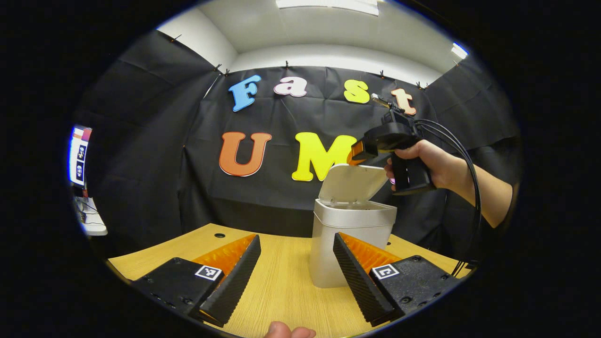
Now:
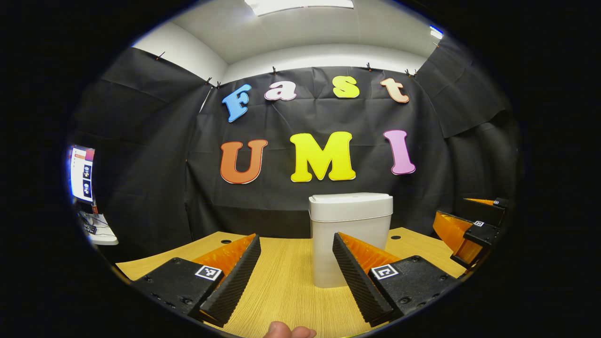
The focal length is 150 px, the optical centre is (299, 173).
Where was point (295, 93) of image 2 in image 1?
[305, 90]
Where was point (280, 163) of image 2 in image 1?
[282, 159]
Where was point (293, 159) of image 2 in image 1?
[296, 157]
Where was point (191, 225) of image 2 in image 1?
[182, 214]
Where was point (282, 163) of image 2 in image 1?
[284, 159]
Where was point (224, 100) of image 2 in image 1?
[230, 88]
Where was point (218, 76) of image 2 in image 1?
[227, 63]
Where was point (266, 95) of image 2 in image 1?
[275, 89]
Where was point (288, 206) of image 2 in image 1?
[285, 204]
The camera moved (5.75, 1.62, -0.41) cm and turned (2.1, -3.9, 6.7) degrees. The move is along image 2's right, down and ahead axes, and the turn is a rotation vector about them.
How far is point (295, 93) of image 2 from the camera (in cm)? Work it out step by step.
Match in image 1: (305, 90)
Lens distortion: too large to triangulate
Depth ≈ 85.2 cm
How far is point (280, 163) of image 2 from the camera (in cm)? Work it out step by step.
Match in image 1: (282, 159)
Lens distortion: small
With the camera's turn undone = (282, 159) rotated by (-2.1, 3.9, -6.7) degrees = (291, 166)
Parallax in x = 291 - 280 = 11 px
Pixels from centre = 291 - 299 = -8 px
Depth = (focal length × move right - pixels from centre × move ahead) / parallax = (150 × 5.75 - (-8) × (-0.41)) / 11 = (862.5 - 3.28) / 11 = 859.22 / 11 = 78.1 cm
